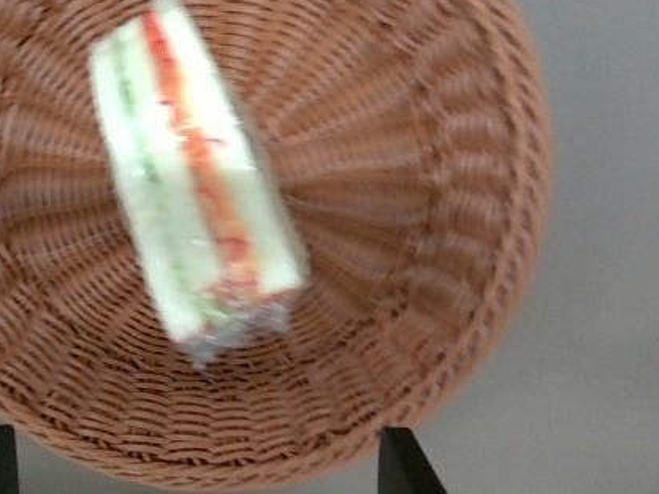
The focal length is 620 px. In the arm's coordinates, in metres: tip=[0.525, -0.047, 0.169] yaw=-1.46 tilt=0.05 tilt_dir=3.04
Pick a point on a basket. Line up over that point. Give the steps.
Basket: pixel (403, 91)
Going straight down, the gripper lands at: (226, 269)
Error right in the picture: about 0.087 m
Error up in the picture: about 0.092 m
Picture right, in the arm's axes = (cos(yaw), sin(yaw)) = (cos(-1.46), sin(-1.46)) = (0.111, -0.994)
Picture up, in the arm's axes = (-sin(yaw), cos(yaw)) = (0.994, 0.111)
Move = error right * picture right + error up * picture up = 0.087 * (0.111, -0.994) + 0.092 * (0.994, 0.111) = (0.101, -0.076) m
New position = tip + move = (0.525, -0.047) + (0.101, -0.076) = (0.626, -0.123) m
Distance to move = sqrt(0.101^2 + (-0.076)^2) = 0.126 m
Lined up before the move (within 0.02 m)? 0.126 >= 0.02, so no
